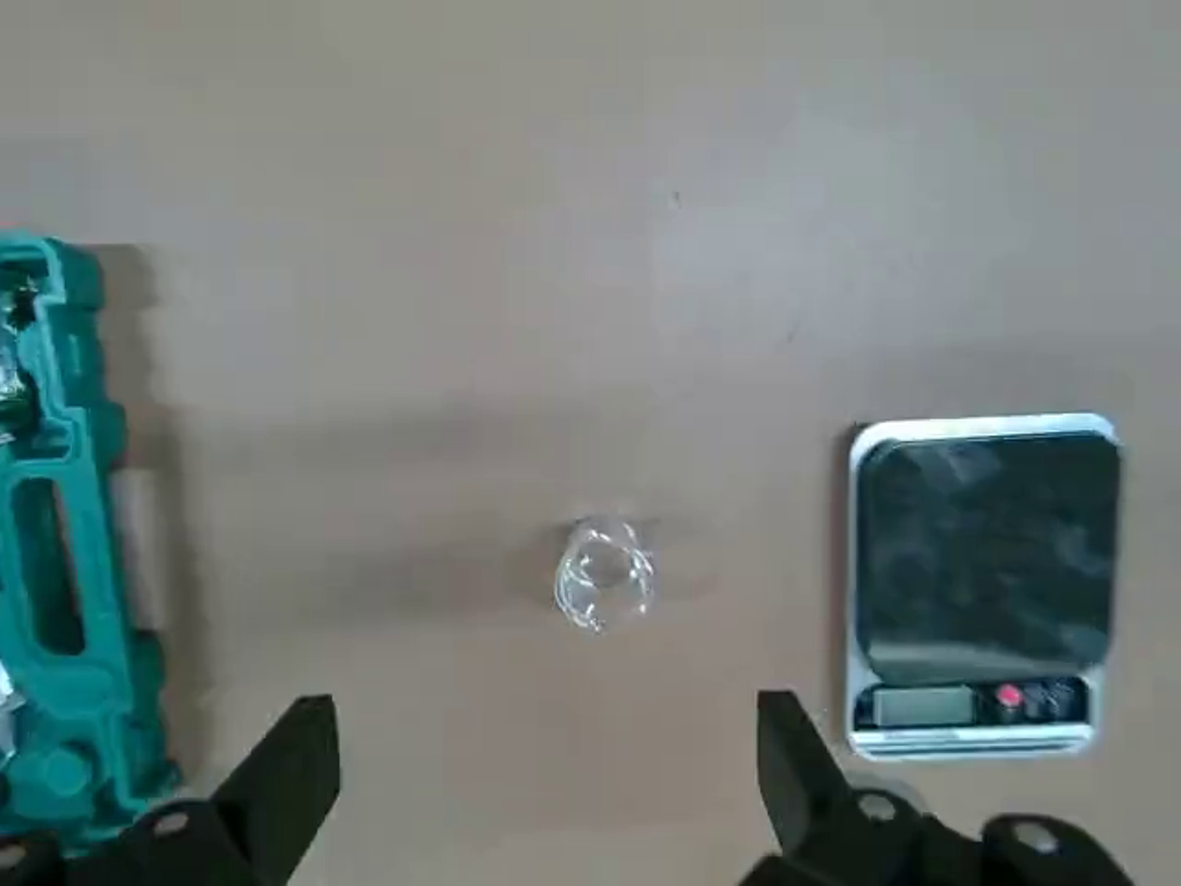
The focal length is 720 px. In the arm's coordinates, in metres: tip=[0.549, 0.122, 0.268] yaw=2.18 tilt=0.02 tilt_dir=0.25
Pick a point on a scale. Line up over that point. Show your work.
Scale: at (982, 582)
Where the gripper would land: (583, 478)
Gap right in the image: about 0.220 m
Gap up in the image: about -0.056 m
Image right, in the arm's axes = (cos(yaw), sin(yaw)) = (cos(2.18), sin(2.18)) = (-0.572, 0.820)
Image up, in the arm's axes = (-sin(yaw), cos(yaw)) = (-0.820, -0.572)
Move = gap right * image right + gap up * image up = 0.220 * (-0.572, 0.820) + (-0.056) * (-0.820, -0.572) = (-0.080, 0.212) m
Target = tip + move = (0.549, 0.122) + (-0.080, 0.212) = (0.469, 0.334) m
Distance to move = sqrt((-0.080)^2 + 0.212^2) = 0.227 m
Lined up before the move (within 0.02 m)? 0.227 >= 0.02, so no
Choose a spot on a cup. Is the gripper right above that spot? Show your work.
Cup: at (604, 574)
Where the gripper would land: (583, 478)
Gap right in the image: about 0.012 m
Gap up in the image: about -0.057 m
Image right, in the arm's axes = (cos(yaw), sin(yaw)) = (cos(2.18), sin(2.18)) = (-0.572, 0.820)
Image up, in the arm's axes = (-sin(yaw), cos(yaw)) = (-0.820, -0.572)
Move = gap right * image right + gap up * image up = 0.012 * (-0.572, 0.820) + (-0.057) * (-0.820, -0.572) = (0.040, 0.042) m
Target = tip + move = (0.549, 0.122) + (0.040, 0.042) = (0.589, 0.164) m
Distance to move = sqrt(0.040^2 + 0.042^2) = 0.058 m
Lined up (within 0.02 m)? 0.058 >= 0.02, so no
